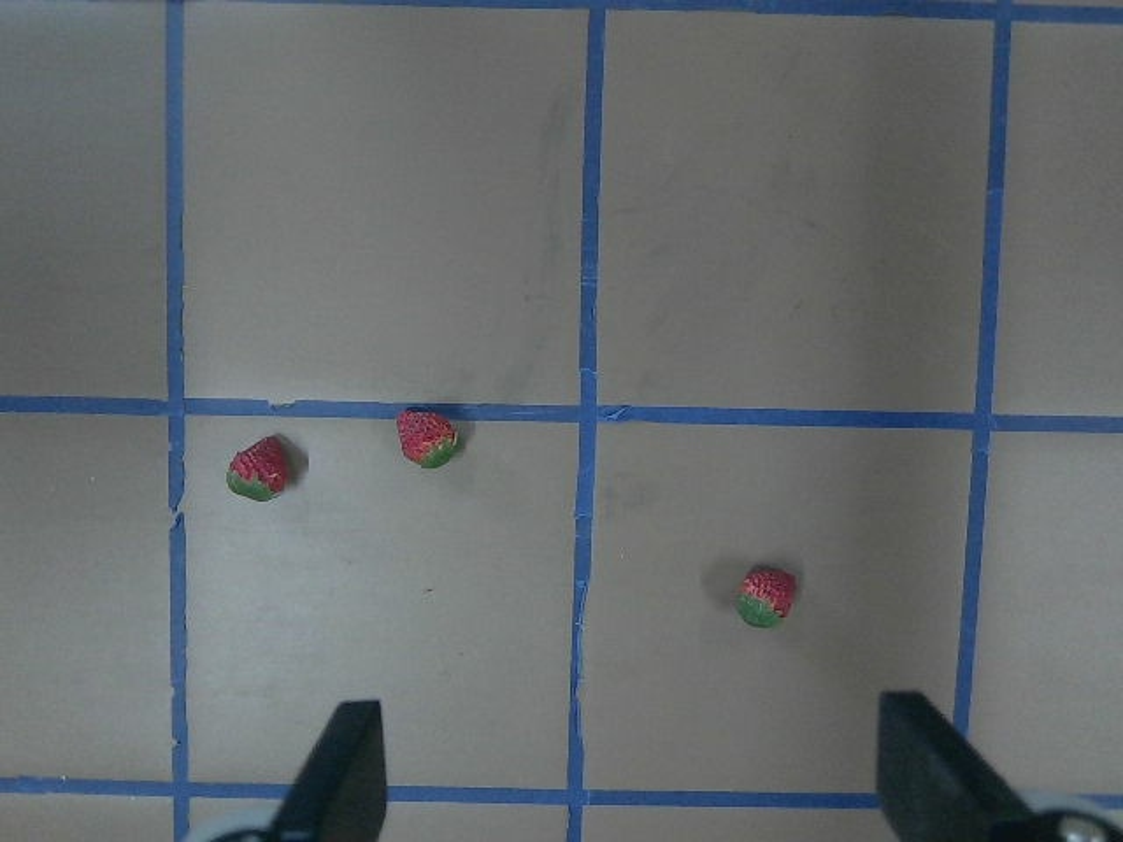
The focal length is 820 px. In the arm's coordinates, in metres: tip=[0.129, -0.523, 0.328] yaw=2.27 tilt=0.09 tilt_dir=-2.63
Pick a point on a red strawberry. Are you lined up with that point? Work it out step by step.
Red strawberry: pixel (427, 434)
Going straight down, the gripper lands at: (581, 511)
Error right in the image ~ -0.087 m
Error up in the image ~ 0.049 m
Image right, in the arm's axes = (cos(yaw), sin(yaw)) = (cos(2.27), sin(2.27)) = (-0.644, 0.765)
Image up, in the arm's axes = (-sin(yaw), cos(yaw)) = (-0.765, -0.644)
Move = error right * image right + error up * image up = -0.087 * (-0.644, 0.765) + 0.049 * (-0.765, -0.644) = (0.019, -0.098) m
Target = tip + move = (0.129, -0.523) + (0.019, -0.098) = (0.148, -0.621) m
Length of the move = sqrt(0.019**2 + (-0.098)**2) = 0.100 m
Lined up (within 0.02 m)? 0.100 >= 0.02, so no
